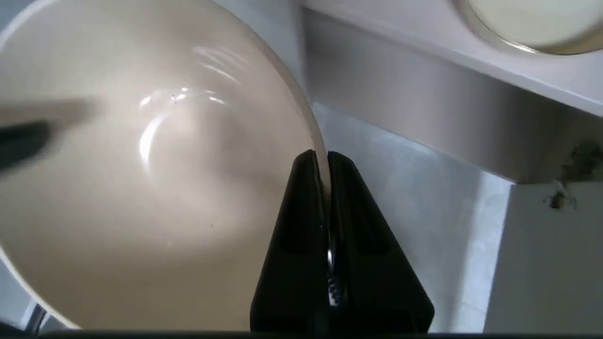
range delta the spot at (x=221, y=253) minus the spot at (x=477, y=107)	-32.7 cm
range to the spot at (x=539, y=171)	48.3 cm
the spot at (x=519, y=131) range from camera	49.1 cm
